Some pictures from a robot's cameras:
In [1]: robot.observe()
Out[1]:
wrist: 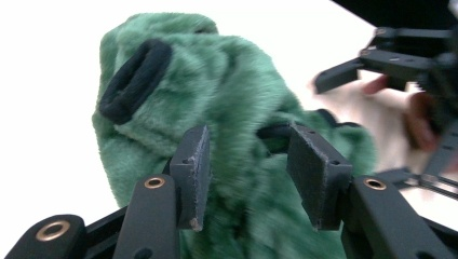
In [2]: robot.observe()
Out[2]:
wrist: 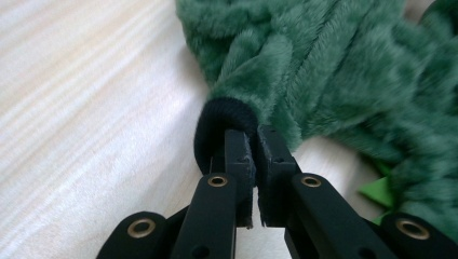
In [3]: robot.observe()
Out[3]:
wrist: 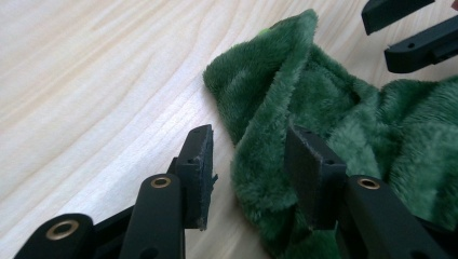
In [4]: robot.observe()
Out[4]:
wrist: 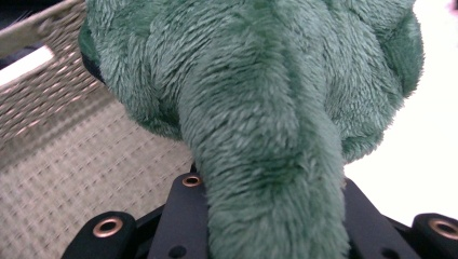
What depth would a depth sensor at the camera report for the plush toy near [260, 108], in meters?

0.064

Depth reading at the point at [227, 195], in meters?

0.064

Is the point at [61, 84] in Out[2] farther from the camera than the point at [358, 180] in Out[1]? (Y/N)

Y.

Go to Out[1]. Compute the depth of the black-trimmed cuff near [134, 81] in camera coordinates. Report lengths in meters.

0.112

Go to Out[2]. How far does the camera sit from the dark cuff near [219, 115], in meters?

0.094

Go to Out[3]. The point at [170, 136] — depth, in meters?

0.149

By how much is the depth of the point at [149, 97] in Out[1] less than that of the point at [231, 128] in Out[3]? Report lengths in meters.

0.033

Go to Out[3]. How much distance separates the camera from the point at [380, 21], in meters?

0.154

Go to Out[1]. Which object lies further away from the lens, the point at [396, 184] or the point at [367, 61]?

point at [367, 61]

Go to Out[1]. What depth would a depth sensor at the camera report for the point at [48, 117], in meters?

0.157

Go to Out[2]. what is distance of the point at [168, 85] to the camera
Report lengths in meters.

0.139

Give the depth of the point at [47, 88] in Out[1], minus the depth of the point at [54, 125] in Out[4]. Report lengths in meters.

-0.133

